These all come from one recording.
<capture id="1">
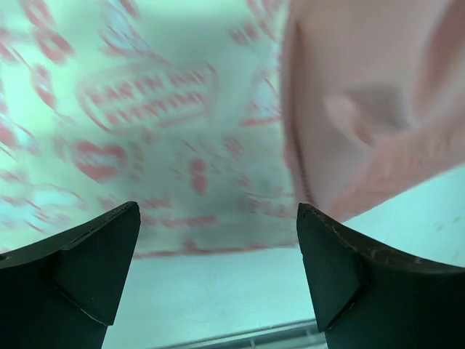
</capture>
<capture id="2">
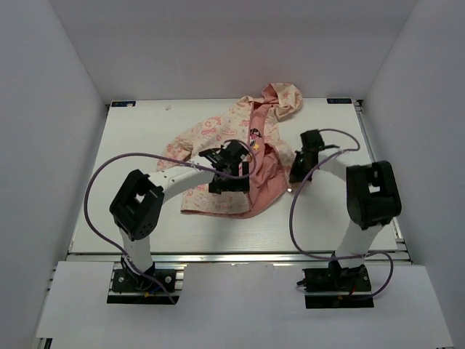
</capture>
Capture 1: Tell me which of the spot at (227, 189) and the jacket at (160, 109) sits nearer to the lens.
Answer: jacket at (160, 109)
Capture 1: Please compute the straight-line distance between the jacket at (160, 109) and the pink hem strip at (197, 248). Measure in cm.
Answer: 11.3
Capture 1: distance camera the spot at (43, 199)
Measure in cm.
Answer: 18.3
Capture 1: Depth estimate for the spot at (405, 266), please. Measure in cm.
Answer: 6.8
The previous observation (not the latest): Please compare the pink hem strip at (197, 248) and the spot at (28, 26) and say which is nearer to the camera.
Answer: spot at (28, 26)
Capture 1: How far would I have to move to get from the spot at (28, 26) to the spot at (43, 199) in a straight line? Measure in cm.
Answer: 10.2
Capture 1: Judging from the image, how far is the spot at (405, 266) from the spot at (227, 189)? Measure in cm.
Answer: 14.1
